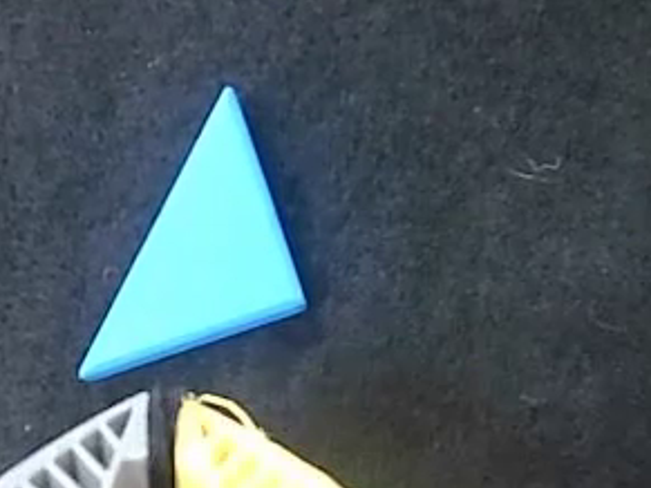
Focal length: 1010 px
The blue triangle at (197, 245) is at a depth of 13.9 centimetres.
From where the picture was taken, the spot at (314, 63) is about 15.3 centimetres away.
The distance from the camera to the spot at (110, 218) is 15.1 centimetres.
